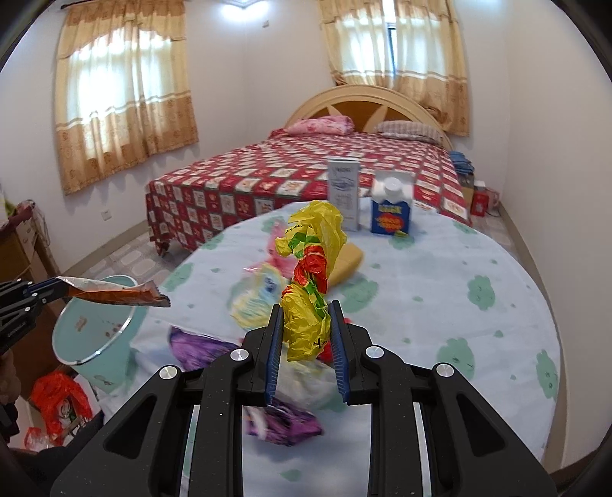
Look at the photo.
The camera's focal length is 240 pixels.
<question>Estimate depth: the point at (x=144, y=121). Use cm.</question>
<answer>160.1 cm</answer>
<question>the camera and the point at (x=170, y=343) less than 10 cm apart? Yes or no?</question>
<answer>no</answer>
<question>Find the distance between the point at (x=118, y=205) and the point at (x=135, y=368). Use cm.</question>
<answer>225.8 cm</answer>
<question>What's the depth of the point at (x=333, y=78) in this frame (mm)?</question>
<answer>2115 mm</answer>
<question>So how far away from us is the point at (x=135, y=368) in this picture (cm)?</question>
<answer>19.1 cm</answer>
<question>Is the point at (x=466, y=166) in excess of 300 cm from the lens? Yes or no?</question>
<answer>no</answer>
